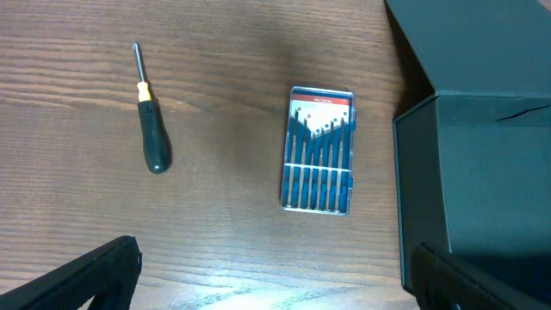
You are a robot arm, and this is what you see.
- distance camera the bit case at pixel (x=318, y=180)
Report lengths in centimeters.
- 29.0 centimeters
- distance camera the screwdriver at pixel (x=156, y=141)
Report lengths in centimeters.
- 27.9 centimeters
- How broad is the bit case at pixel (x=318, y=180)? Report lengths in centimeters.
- 7.2 centimeters
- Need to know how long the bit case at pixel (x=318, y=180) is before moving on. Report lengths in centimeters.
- 13.5 centimeters
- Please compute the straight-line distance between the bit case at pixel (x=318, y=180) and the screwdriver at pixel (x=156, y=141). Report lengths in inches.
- 6.7 inches
